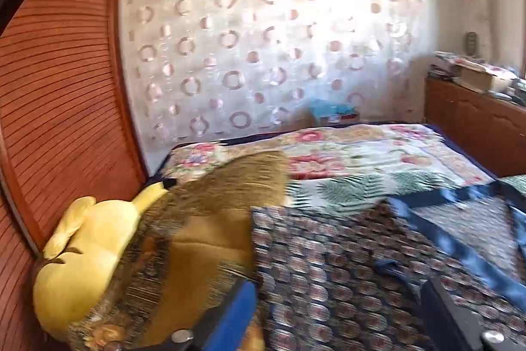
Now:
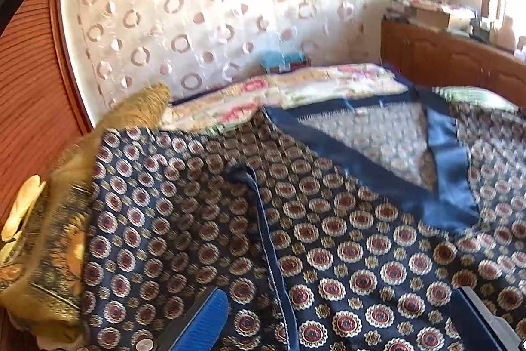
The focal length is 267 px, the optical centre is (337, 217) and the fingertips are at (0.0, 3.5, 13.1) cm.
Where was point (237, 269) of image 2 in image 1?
out of view
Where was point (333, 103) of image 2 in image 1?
[437, 195]
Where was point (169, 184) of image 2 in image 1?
[317, 269]
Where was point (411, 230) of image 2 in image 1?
[520, 319]
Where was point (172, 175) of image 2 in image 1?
[317, 260]
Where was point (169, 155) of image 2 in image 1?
[307, 236]
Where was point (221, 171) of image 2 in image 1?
[366, 262]
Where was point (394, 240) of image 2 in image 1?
[511, 327]
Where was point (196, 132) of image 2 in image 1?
[328, 214]
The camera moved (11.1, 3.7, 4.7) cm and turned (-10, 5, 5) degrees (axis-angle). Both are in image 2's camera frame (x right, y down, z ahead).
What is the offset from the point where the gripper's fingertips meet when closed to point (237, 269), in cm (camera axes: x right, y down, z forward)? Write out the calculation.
In image 1: out of view, so can't triangulate
Estimated depth ≈ 15.4 cm
Right of the camera ≈ -6.1 cm
Down from the camera ≈ 3.3 cm
Offset = (right, down, depth) - fingertips = (-6.1, 3.3, 15.4) - (0.0, 3.5, 13.1) = (-6.1, -0.2, 2.3) cm
Between the fingers? no
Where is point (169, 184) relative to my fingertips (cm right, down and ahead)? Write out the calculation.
In image 1: (317, 269)
Lens distortion: too large to triangulate
Estimated depth ≈ 20.1 cm
Right of the camera ≈ -14.8 cm
Down from the camera ≈ -2.9 cm
Offset = (right, down, depth) - fingertips = (-14.8, -2.9, 20.1) - (0.0, 3.5, 13.1) = (-14.8, -6.4, 7.0) cm
Between the fingers? no
